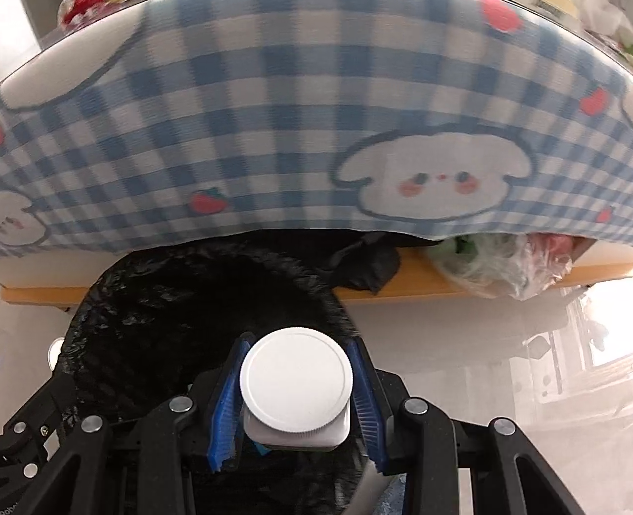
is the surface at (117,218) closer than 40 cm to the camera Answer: yes
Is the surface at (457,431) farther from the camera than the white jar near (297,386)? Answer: no
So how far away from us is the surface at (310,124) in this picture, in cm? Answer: 13.2 cm
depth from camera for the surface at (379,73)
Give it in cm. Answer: 10.8 cm
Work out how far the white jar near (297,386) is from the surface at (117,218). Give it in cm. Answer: 16.7 cm
